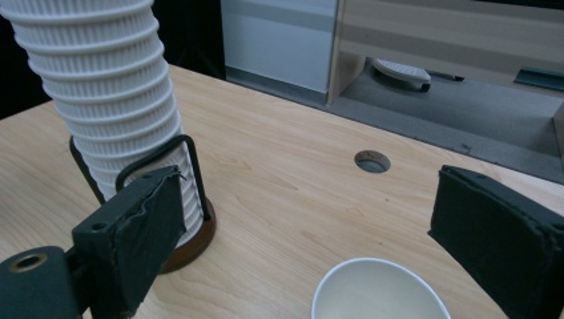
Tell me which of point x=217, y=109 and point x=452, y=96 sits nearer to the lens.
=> Point x=217, y=109.
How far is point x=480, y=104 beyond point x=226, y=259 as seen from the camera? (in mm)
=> About 1439 millimetres.
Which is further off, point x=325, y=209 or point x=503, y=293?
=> Point x=325, y=209.
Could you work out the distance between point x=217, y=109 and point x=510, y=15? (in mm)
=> About 1245 millimetres.
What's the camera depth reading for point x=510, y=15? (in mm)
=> About 1102 millimetres.
